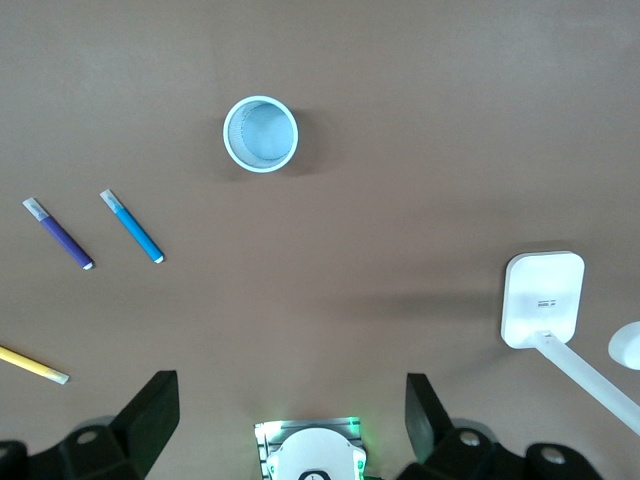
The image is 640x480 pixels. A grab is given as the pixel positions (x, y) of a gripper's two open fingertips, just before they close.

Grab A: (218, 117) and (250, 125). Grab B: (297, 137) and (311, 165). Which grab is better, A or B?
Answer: A

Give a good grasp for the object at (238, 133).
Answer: [[213, 127], [253, 127]]

